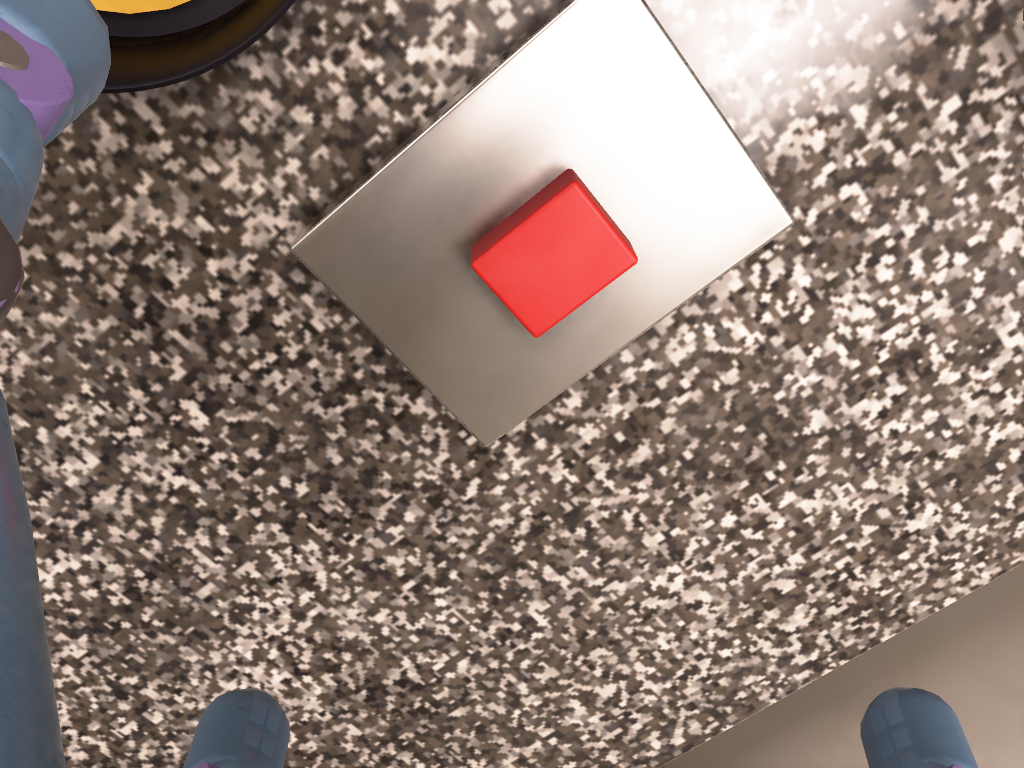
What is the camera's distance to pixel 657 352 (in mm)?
389

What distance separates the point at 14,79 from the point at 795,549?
409 mm

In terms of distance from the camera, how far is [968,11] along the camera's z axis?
0.33 meters

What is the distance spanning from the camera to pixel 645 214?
341 millimetres

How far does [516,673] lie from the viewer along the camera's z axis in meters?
0.47

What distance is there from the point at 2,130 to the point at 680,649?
434 millimetres

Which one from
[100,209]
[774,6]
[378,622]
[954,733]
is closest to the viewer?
[954,733]

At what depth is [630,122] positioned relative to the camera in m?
0.33

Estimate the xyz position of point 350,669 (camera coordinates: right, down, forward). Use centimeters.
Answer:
(-8.6, 15.2, 46.8)

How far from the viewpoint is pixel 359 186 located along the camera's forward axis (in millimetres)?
334

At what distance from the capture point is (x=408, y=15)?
32.2 cm

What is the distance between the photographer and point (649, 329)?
383 mm

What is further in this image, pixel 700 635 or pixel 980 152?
pixel 700 635

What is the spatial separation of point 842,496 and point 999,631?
40.4cm

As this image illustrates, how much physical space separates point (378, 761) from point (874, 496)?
1.007 ft

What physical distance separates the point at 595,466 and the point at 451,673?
148mm

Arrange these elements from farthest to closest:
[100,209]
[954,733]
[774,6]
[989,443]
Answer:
1. [989,443]
2. [100,209]
3. [774,6]
4. [954,733]

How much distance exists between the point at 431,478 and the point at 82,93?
0.30 m

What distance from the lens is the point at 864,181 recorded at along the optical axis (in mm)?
357

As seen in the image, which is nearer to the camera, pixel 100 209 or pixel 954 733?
pixel 954 733

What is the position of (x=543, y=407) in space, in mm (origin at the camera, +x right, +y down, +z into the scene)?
(14, 11, 399)

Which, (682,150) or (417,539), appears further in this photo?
(417,539)

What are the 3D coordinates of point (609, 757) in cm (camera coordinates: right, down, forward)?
(5.6, 21.4, 50.6)
